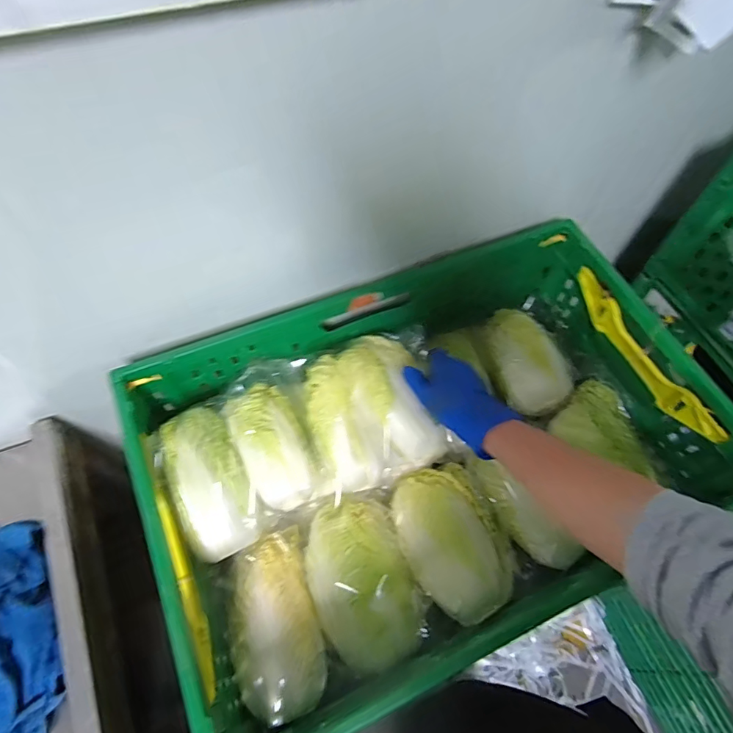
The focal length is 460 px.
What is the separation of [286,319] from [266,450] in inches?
6.59

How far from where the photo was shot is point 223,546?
0.47 m

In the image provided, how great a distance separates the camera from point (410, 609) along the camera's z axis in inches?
19.61

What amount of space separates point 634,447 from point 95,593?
2.247ft

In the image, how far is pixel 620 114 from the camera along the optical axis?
21.60 inches

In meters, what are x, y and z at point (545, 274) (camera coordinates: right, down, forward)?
(0.280, -0.139, 0.724)

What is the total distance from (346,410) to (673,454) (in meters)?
0.46

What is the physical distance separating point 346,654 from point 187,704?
195mm

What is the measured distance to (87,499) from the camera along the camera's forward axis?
57.9 cm

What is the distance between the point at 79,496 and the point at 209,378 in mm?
209

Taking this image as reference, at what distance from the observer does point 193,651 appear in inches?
14.67

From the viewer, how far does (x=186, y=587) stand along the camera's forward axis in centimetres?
42.4

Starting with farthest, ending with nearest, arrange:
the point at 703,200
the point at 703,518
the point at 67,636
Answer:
the point at 703,200
the point at 67,636
the point at 703,518

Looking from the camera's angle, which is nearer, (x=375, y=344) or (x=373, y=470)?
(x=373, y=470)

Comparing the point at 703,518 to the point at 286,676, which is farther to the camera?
the point at 286,676

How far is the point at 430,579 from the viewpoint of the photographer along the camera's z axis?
51.2 cm

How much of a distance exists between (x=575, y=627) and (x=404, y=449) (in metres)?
1.14

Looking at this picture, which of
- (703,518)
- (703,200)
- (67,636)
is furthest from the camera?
(703,200)

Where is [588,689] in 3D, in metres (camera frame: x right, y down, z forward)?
(0.628, 0.919, 1.202)

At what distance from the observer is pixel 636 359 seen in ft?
1.95

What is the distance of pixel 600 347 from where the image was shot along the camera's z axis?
671mm

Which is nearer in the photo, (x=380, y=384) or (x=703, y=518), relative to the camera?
(x=703, y=518)

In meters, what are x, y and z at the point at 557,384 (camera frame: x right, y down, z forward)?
(0.276, 0.030, 0.656)
